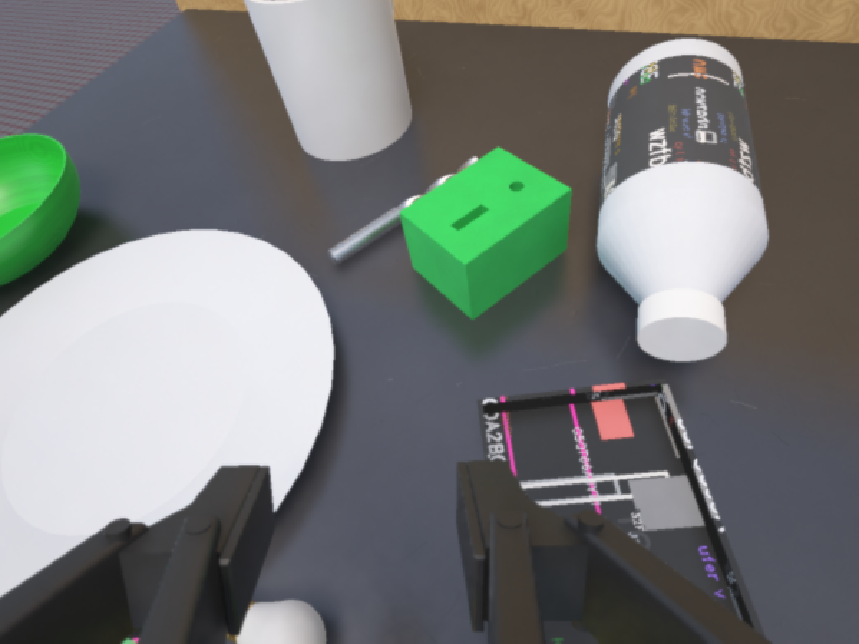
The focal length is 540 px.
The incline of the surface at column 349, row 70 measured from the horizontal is 90 degrees.
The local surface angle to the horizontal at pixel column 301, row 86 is 90 degrees.
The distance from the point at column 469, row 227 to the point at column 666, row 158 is 8.6 cm.
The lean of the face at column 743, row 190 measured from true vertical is 55 degrees.
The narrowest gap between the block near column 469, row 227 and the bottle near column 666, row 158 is 1.3 cm.
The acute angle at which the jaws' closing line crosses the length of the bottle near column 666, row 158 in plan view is 74 degrees.
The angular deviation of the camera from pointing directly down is 36 degrees.
